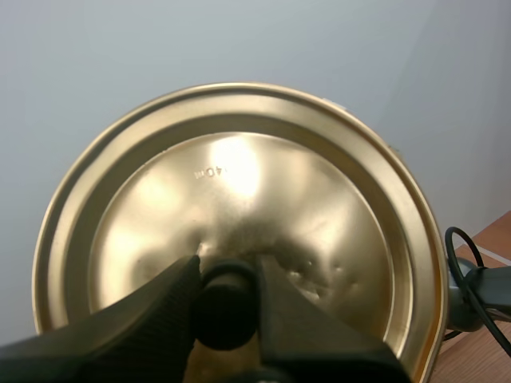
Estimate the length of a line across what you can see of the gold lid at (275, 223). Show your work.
Physical size ~ 15.9 cm
Edges: (55, 194), (441, 246)
Size in pixels = sqrt((441 - 55)**2 + (246 - 194)**2) = 389 px
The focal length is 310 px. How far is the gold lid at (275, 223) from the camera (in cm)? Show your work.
Depth = focal length * physical size / size in pixels = 310 * 15.9 / 389 = 12.7 cm
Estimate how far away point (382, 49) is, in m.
0.47
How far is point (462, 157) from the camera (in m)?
0.59
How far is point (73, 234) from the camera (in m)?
0.13
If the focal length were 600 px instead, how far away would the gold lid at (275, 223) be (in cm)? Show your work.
Depth = focal length * physical size / size in pixels = 600 * 15.9 / 389 = 24.5 cm
